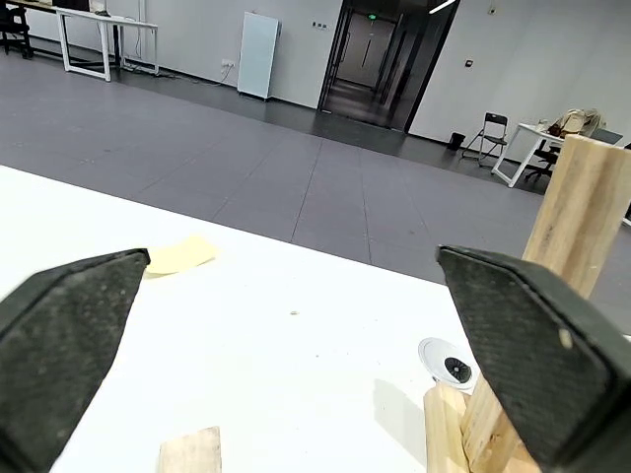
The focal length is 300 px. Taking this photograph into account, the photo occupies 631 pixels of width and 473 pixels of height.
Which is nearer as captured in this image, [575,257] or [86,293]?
[86,293]

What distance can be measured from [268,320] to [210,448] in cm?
12.8

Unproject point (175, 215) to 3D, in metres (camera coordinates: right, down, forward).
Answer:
(-0.201, -0.047, 0.446)

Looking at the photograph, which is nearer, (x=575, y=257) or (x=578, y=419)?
(x=578, y=419)

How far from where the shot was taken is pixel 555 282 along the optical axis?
0.063 meters

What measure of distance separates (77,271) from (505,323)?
0.097m

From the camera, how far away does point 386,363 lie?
301 mm

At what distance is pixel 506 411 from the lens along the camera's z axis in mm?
69

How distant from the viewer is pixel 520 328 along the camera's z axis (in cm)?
6.3

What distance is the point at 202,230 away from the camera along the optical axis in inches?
16.75

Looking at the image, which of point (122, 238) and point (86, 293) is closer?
point (86, 293)

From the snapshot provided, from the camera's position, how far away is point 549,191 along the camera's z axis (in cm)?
16.4

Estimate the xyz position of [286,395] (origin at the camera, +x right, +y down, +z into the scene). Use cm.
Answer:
(-2.1, 12.4, 24.9)

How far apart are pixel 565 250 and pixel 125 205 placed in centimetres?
49.2

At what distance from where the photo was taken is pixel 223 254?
39.0cm

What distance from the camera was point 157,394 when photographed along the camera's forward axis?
227 mm

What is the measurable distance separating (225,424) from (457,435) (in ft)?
0.619

